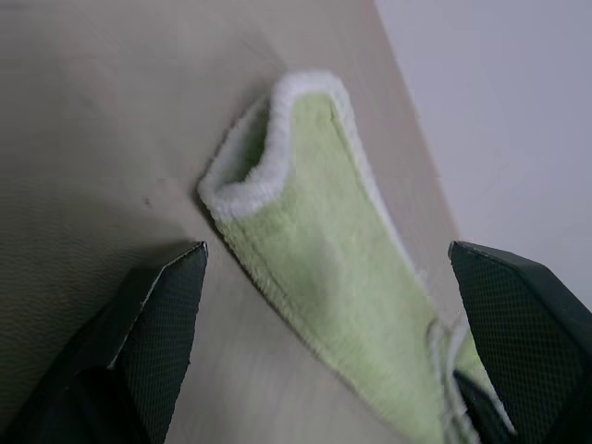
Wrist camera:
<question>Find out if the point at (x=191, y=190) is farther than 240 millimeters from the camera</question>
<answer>No.</answer>
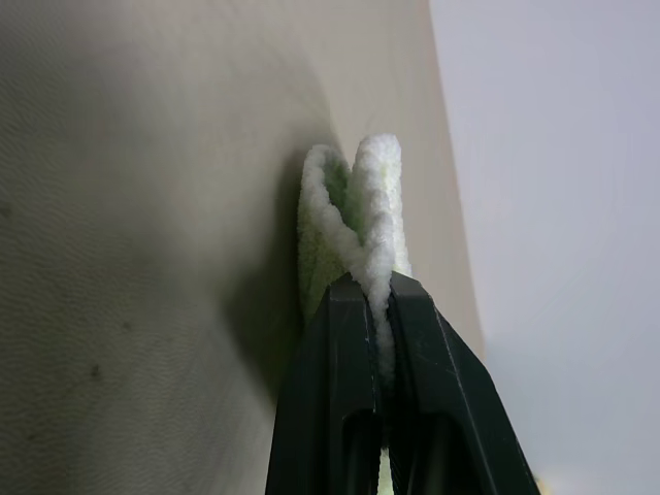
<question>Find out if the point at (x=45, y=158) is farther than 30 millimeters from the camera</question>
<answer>Yes.</answer>
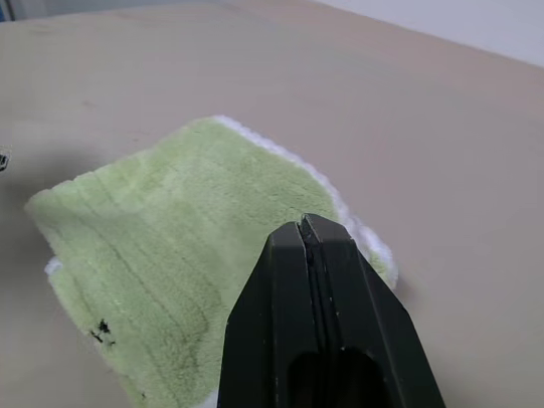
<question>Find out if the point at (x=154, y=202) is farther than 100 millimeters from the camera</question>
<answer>Yes.</answer>
